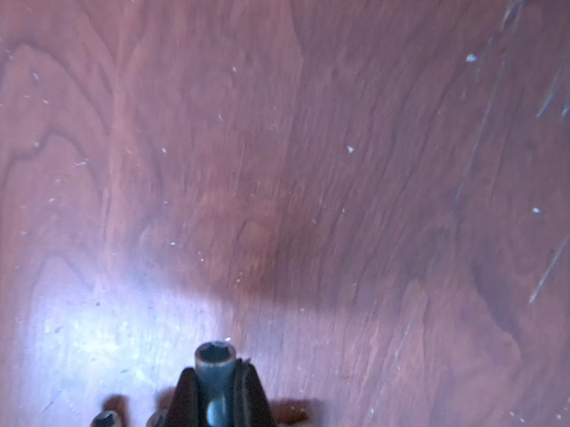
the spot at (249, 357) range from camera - 0.127 metres
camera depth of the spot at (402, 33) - 0.115 metres
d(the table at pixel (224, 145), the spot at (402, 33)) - 0.069 metres
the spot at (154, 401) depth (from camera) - 0.126 metres
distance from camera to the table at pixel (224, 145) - 0.113 metres
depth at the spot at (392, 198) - 0.124 metres
